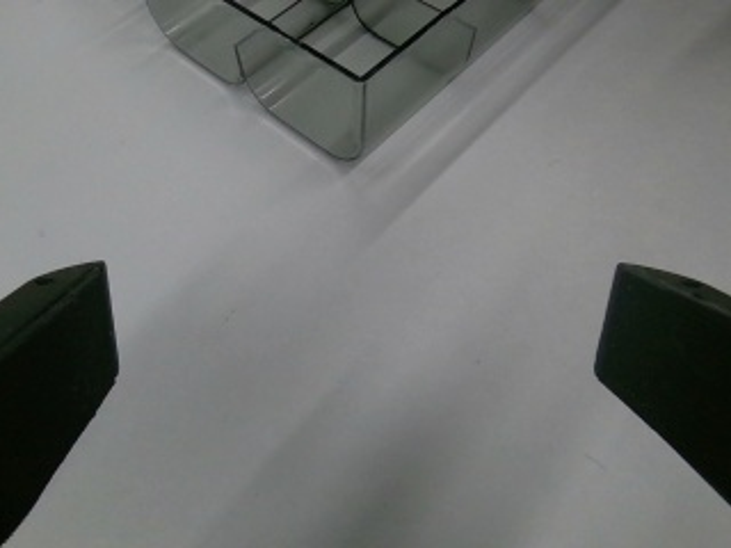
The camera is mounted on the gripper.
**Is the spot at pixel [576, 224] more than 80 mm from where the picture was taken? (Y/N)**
Y

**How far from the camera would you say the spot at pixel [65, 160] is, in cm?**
Looks like 18.5 cm.

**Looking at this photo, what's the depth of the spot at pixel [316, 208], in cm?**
Somewhere near 17.6 cm.

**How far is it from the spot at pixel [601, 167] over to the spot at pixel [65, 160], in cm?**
Just about 20.2 cm.

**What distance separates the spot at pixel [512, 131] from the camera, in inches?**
Estimated at 7.5 in.

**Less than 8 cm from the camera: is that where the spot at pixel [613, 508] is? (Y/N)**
N

